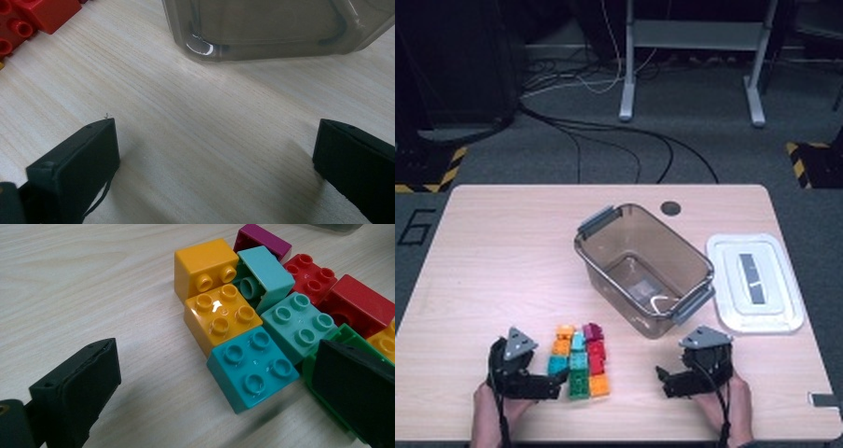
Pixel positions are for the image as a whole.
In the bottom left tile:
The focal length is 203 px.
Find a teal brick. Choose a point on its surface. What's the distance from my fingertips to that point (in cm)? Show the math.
Where the fingertips would meet: pixel (214, 349), depth ~ 11.4 cm
Teal brick: pixel (253, 366), depth ~ 9.4 cm
Forward = object depth - fingertip depth = 9.4 - 11.4 = -2.0 cm
Right of the fingertips ~ 1.7 cm
Down from the fingertips ~ 0.7 cm
Straight-line distance = sqrt(forward**2 + right**2 + down**2) = sqrt((-2.0)**2 + 1.7**2 + 0.7**2) = 2.7 cm
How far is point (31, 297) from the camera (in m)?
0.125
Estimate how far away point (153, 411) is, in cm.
10.0
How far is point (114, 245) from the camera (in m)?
0.154
